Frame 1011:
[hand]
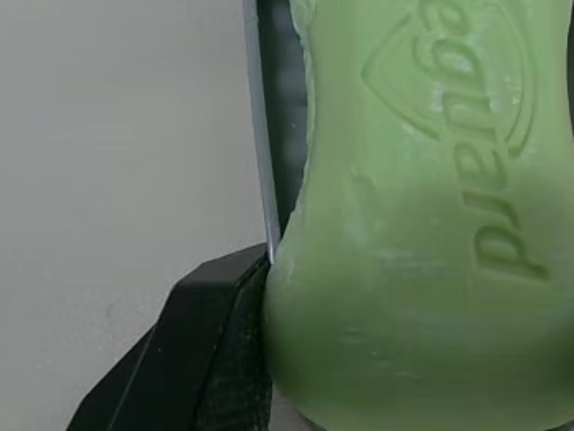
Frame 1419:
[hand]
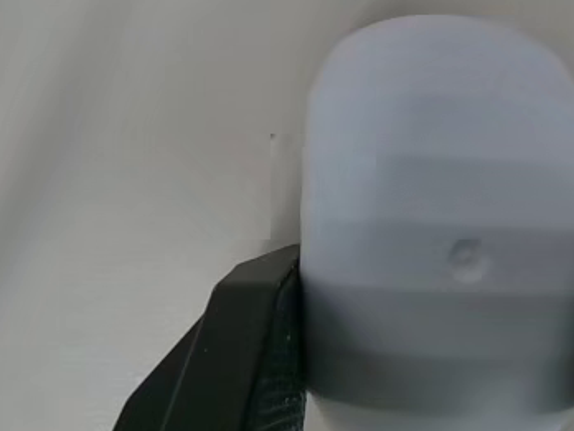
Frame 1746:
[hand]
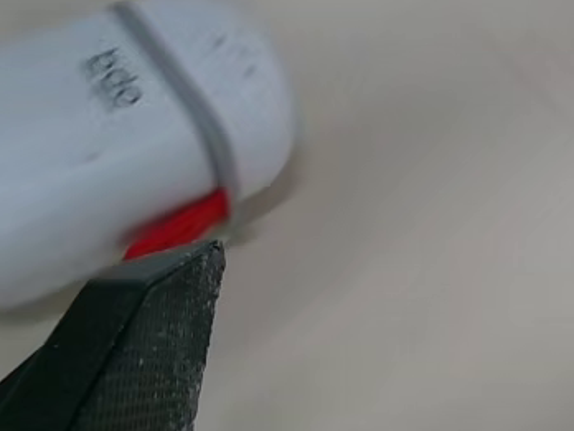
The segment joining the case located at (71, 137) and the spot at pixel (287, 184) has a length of 0.067 m.
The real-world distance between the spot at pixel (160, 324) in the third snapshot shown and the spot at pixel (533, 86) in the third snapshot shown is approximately 0.205 m.
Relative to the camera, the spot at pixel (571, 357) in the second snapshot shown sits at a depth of 0.078 m.
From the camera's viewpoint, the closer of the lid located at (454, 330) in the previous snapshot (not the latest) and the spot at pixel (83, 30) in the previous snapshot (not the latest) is the lid located at (454, 330) in the previous snapshot (not the latest).
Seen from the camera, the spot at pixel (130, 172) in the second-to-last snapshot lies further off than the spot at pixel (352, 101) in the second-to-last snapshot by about 0.024 m.
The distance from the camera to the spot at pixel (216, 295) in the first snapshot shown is 0.078 m.
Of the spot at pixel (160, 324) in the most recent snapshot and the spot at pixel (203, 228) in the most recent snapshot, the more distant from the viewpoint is the spot at pixel (203, 228) in the most recent snapshot.
